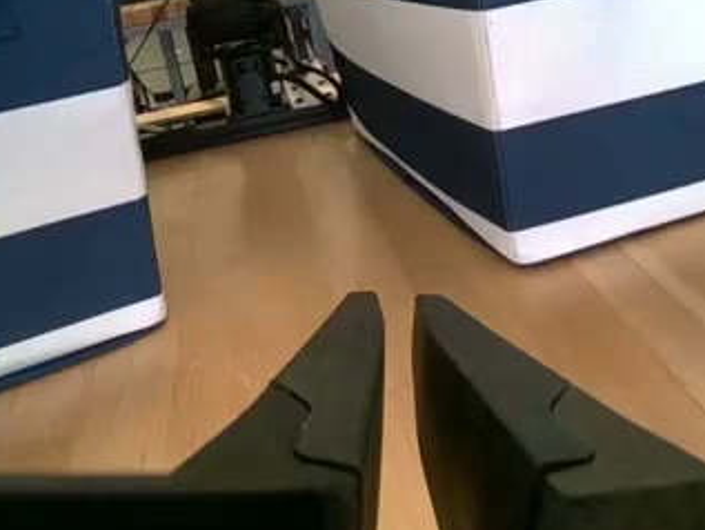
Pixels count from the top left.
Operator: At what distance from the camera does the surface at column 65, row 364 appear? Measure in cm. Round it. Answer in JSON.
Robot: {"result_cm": 45}
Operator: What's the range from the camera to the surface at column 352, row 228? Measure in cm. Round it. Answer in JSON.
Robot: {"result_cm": 54}
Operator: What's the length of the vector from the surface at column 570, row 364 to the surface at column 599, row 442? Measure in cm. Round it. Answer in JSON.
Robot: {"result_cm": 32}
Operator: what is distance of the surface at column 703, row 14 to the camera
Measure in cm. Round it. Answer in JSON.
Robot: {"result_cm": 40}
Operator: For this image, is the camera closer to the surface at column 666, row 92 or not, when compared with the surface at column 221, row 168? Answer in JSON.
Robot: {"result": true}
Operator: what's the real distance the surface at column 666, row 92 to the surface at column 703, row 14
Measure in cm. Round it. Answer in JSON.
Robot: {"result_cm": 5}
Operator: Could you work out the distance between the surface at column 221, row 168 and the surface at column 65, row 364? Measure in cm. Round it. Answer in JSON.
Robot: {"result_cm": 31}
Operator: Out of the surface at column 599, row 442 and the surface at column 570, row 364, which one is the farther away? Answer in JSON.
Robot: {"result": "surface at column 570, row 364"}
